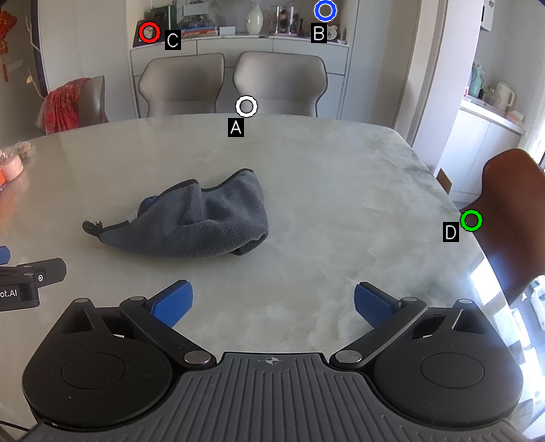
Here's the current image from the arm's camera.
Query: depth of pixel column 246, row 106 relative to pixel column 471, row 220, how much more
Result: 0.437 m
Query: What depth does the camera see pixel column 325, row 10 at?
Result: 1.102 m
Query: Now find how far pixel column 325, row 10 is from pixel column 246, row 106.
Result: 0.840 m
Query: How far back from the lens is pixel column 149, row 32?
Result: 1.005 m
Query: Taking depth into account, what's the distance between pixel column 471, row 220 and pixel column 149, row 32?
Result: 1.823 m
